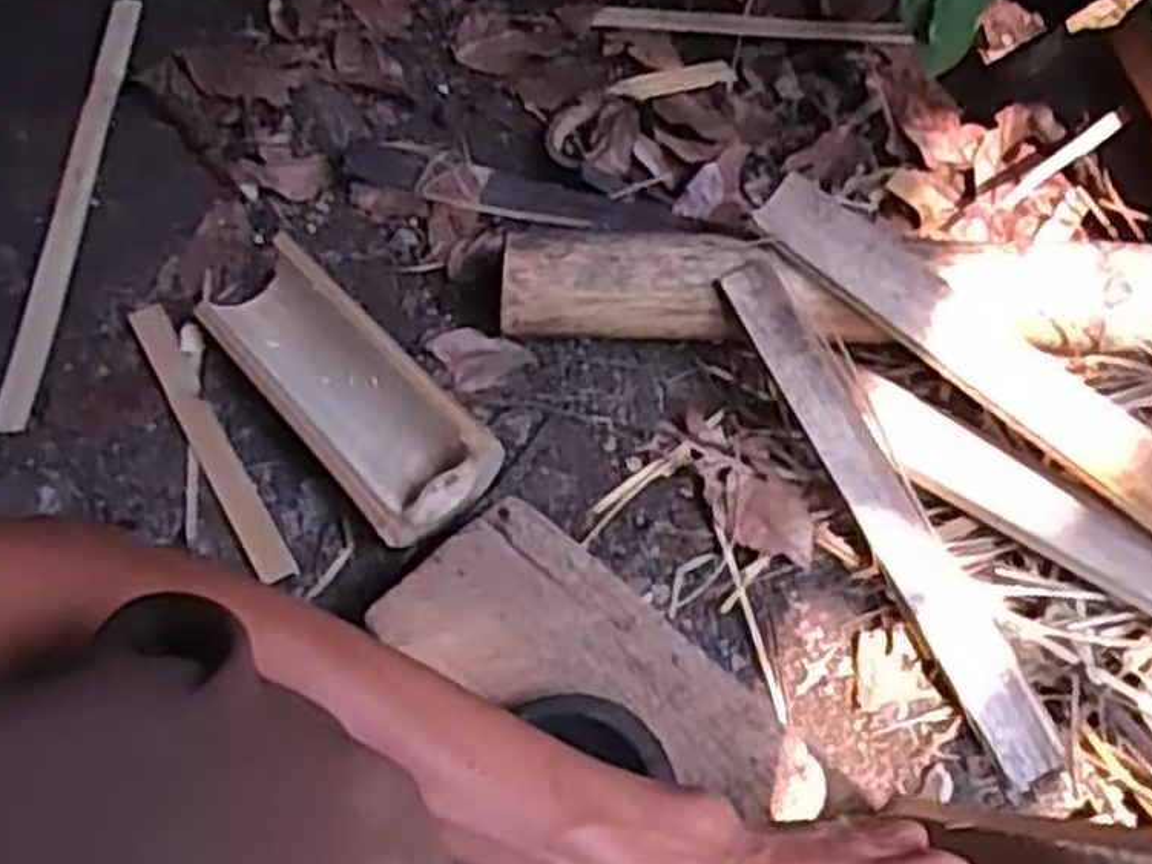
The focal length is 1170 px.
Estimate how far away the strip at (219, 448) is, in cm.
78.7
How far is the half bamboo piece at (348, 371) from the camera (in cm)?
77.2
